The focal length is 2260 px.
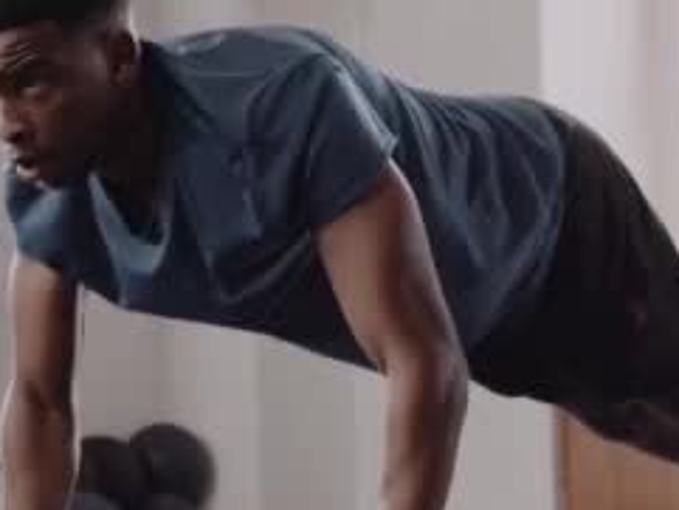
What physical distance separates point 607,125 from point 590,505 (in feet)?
3.34

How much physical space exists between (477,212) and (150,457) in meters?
4.25

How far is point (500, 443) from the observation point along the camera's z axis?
604 centimetres

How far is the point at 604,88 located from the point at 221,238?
3970mm

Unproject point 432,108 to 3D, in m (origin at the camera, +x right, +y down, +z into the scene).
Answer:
(0.11, -0.17, 2.57)

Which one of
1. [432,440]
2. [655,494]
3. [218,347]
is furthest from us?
[218,347]

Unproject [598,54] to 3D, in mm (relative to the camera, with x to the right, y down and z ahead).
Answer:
(696, -539, 6134)

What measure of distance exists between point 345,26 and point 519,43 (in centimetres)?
78

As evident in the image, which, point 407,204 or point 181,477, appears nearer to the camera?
point 407,204

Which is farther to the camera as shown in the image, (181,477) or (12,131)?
(181,477)

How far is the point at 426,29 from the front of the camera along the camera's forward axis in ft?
20.4

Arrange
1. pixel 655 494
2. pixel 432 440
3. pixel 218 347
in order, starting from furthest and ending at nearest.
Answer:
pixel 218 347 > pixel 655 494 > pixel 432 440

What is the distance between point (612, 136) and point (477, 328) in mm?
3635

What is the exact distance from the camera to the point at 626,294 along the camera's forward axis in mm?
2768

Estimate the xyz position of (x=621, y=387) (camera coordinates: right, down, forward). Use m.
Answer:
(0.35, 0.16, 2.83)

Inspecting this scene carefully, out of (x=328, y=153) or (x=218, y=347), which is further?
(x=218, y=347)

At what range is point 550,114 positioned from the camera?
2.80 m

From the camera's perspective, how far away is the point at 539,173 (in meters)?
2.68

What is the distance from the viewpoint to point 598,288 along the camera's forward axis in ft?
9.07

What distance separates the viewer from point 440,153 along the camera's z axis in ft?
8.20

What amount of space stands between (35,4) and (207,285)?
14.5 inches

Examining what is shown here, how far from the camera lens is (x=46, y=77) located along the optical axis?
217 cm

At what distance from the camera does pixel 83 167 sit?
7.42 ft
